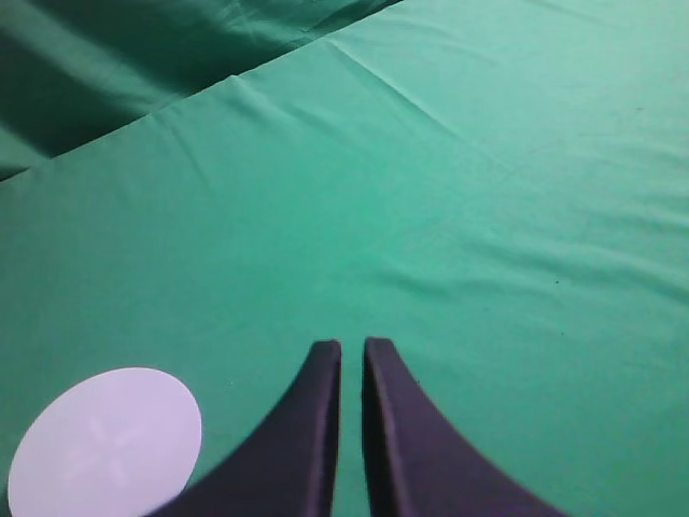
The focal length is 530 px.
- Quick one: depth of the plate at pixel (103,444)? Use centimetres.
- About 34.2 centimetres from the camera.
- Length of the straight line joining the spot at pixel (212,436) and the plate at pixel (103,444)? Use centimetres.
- About 7.0 centimetres, straight-line.
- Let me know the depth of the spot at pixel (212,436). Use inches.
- That's 13.4 inches.
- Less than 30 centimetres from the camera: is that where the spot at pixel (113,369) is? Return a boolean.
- False
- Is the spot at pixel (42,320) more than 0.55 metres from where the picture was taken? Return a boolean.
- False
